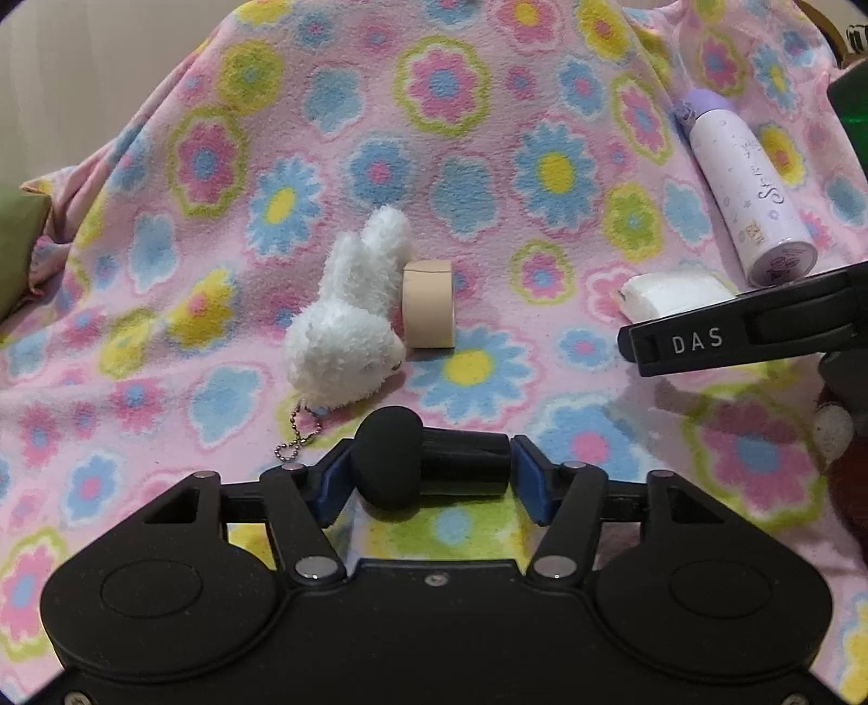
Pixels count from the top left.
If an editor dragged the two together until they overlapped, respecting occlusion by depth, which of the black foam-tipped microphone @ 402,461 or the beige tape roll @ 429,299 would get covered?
the beige tape roll
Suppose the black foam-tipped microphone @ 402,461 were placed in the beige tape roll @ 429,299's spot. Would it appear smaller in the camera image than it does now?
yes
